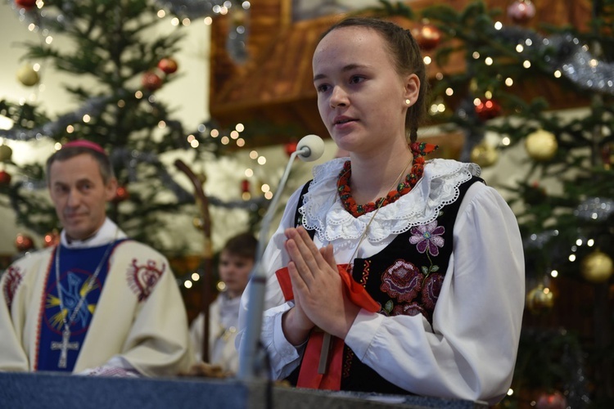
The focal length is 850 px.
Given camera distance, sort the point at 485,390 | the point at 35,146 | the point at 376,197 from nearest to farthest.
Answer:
the point at 485,390, the point at 376,197, the point at 35,146

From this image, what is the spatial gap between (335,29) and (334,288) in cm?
68

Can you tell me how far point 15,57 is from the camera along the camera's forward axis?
290 inches

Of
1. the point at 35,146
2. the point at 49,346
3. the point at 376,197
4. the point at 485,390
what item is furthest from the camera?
the point at 35,146

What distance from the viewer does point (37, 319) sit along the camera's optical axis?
3.88m

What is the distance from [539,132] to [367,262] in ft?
9.14

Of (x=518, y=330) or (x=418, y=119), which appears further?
(x=418, y=119)

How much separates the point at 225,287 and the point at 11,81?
9.92 ft

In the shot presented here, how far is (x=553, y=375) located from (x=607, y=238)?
790 millimetres

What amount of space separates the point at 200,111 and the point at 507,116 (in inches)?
138

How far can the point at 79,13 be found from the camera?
6441mm

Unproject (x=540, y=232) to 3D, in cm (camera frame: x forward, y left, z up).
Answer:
(426, -118, -14)

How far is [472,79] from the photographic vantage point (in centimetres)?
491

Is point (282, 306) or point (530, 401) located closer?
point (282, 306)

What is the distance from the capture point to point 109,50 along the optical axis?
6535 millimetres

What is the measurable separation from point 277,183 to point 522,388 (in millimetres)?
3028

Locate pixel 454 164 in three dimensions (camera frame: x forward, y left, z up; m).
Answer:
(2.13, -0.37, 0.10)

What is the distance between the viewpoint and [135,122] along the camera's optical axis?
6316 millimetres

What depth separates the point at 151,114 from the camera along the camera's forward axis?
631 cm

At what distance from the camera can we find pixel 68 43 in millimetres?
7879

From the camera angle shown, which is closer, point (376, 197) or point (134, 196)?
point (376, 197)

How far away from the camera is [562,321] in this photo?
5.41m

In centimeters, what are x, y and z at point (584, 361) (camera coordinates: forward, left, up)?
(446, -146, -83)
